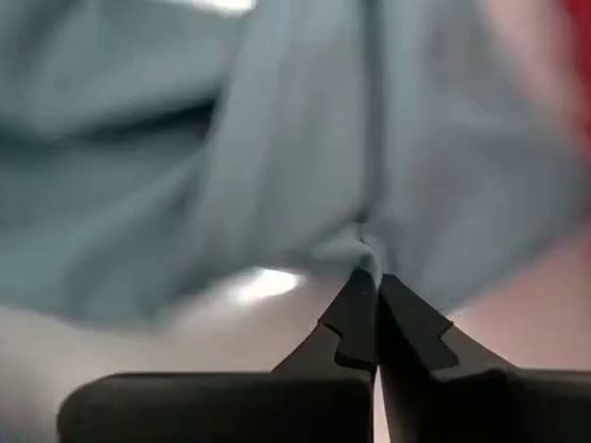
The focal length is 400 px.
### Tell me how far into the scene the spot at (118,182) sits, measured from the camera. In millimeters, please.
141 millimeters

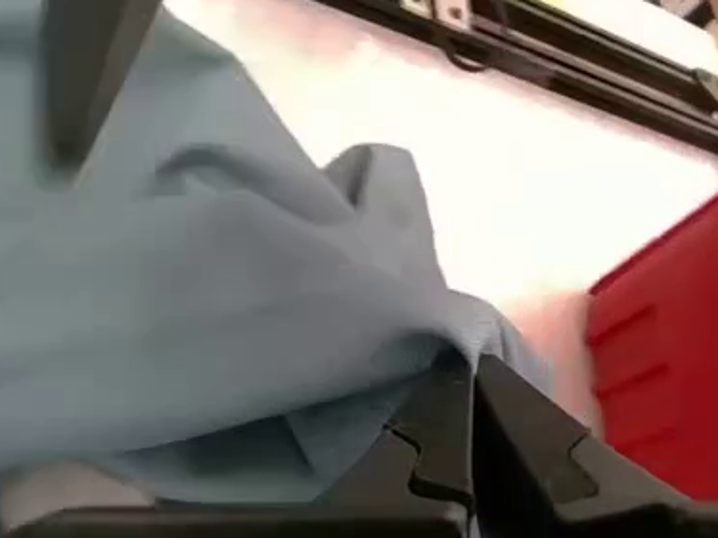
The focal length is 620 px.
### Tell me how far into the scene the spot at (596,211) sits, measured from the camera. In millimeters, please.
416 millimeters

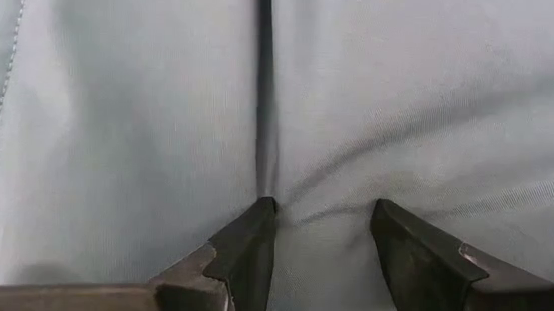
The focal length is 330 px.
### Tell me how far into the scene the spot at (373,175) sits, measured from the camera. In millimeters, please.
103 millimeters

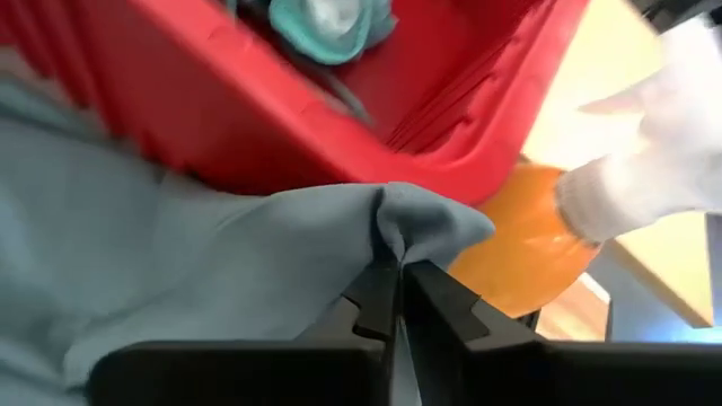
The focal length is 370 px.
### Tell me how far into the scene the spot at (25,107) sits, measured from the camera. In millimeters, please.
246 millimeters

